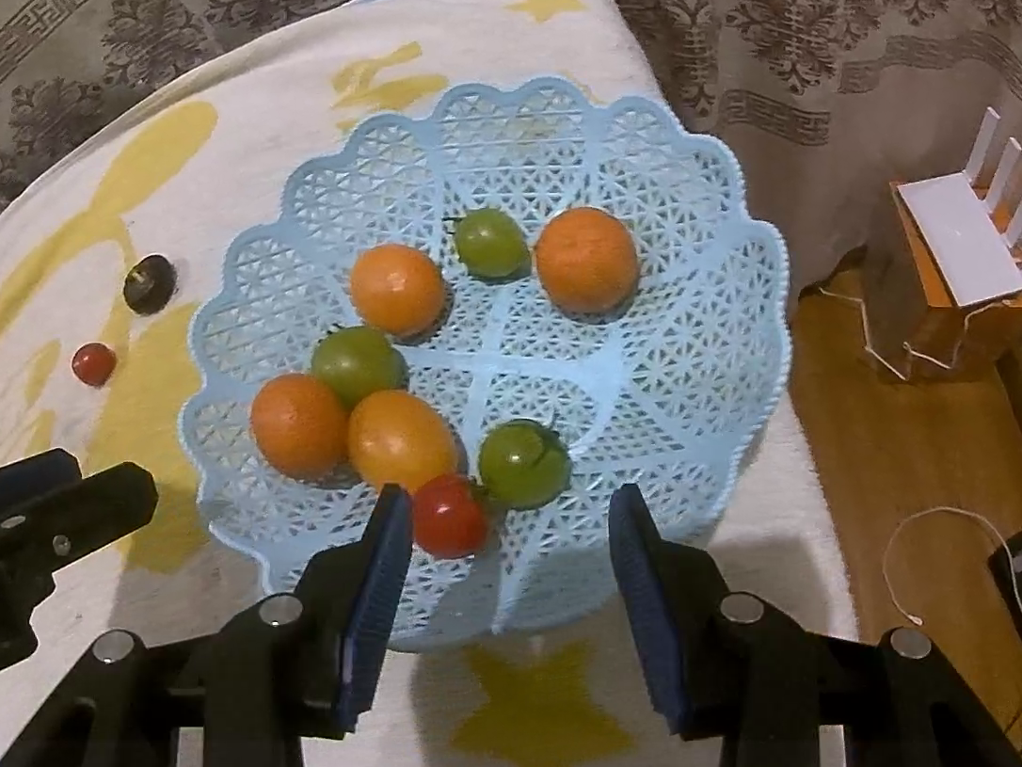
<question>If the photo were cut vertically halfway between the green tomato @ [524, 463] and the dark fruit @ [148, 289], would the green tomato @ [524, 463] be on the right or left piece?</question>
<answer>Right</answer>
<question>Were both items moved onto the same ray from the camera without changing their distances, which would be the occluded one, the green tomato @ [524, 463] or the dark fruit @ [148, 289]?</question>
<answer>The dark fruit</answer>
<question>If I exchange the positions of the green tomato @ [524, 463] and the dark fruit @ [148, 289], which way does the dark fruit @ [148, 289] travel in this photo, right or left?</question>
<answer>Right</answer>
<question>In a depth map where nearer surfaces are rendered brighter, which of the dark fruit @ [148, 289] or the green tomato @ [524, 463] would appear darker?</question>
<answer>The dark fruit</answer>
